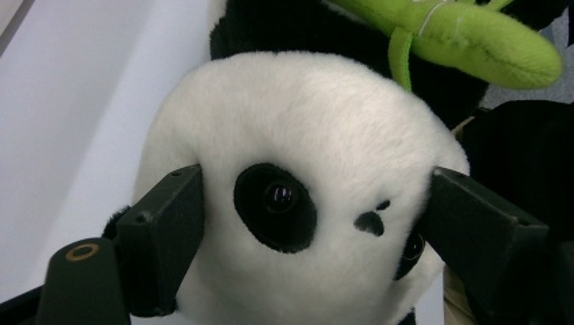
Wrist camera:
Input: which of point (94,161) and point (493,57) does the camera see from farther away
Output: point (94,161)
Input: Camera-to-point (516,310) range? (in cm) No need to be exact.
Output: 6 centimetres
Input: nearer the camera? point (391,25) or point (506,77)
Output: point (506,77)
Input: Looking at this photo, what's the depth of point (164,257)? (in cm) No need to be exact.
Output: 6 centimetres
